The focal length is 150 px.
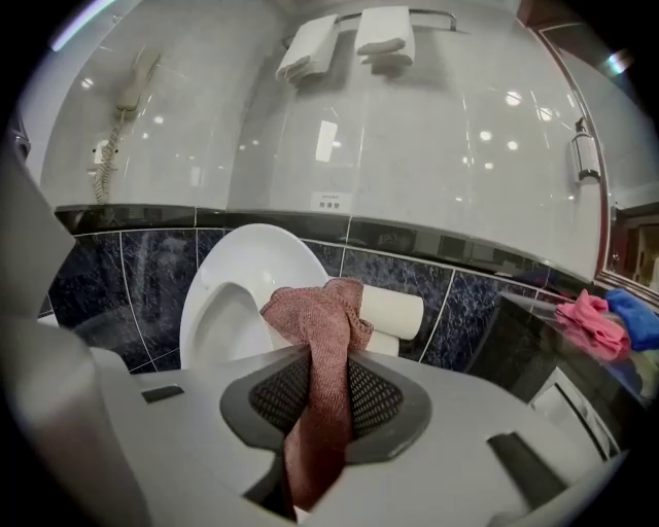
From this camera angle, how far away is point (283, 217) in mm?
384

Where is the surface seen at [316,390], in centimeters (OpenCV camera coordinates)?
(-0.9, 8.0, 8.6)

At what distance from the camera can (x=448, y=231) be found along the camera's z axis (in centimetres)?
25.1

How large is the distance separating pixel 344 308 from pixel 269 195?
411mm

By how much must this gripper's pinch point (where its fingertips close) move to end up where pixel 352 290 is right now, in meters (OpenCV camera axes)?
(0.023, -0.035, 0.009)

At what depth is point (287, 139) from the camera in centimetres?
34.7

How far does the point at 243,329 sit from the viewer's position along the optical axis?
0.632ft

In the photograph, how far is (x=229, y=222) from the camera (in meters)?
0.48

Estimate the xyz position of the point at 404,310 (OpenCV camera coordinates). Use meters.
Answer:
(0.125, 0.074, 0.247)

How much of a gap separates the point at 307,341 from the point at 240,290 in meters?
0.11

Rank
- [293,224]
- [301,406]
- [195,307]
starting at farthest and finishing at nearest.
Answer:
1. [293,224]
2. [195,307]
3. [301,406]

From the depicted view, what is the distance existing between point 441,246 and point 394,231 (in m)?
0.10

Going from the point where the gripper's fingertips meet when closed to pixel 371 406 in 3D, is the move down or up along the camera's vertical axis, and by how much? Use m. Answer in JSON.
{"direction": "down", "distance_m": 0.024}

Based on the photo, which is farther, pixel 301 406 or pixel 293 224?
pixel 293 224

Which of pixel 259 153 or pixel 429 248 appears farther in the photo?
pixel 259 153

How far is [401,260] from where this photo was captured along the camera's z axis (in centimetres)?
29.5

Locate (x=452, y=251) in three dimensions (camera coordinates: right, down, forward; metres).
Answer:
(0.232, -0.030, 0.252)

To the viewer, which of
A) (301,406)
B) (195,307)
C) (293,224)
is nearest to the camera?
(301,406)

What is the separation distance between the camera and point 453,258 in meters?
0.25

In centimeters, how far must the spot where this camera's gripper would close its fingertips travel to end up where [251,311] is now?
12.7

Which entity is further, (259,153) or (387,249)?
(259,153)

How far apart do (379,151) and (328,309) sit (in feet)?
1.10

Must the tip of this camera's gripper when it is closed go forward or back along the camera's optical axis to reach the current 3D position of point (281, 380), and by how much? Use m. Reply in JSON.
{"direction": "back", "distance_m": 0.039}

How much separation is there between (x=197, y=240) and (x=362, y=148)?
543 millimetres

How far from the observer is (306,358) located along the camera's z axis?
89 millimetres

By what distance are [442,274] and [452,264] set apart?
0.03 m

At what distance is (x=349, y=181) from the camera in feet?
1.01
